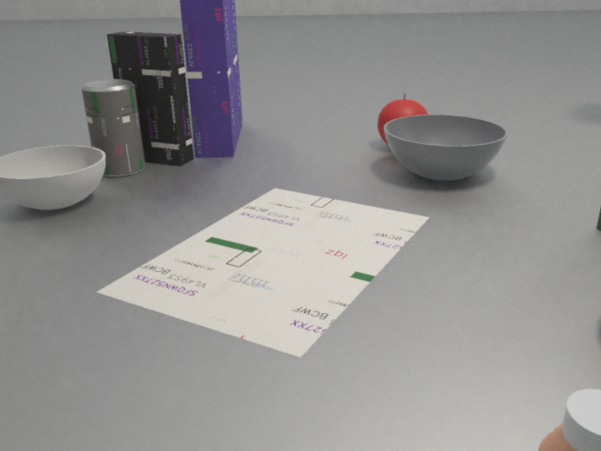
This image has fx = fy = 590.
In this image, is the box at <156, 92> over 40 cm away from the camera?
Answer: yes
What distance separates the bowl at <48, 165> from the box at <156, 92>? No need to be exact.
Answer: 17 cm
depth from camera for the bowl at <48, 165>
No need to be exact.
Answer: 78 cm
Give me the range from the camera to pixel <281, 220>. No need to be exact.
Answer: 68 cm
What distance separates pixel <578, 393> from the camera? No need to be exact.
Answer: 26 cm
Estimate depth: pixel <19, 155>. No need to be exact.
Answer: 76 cm
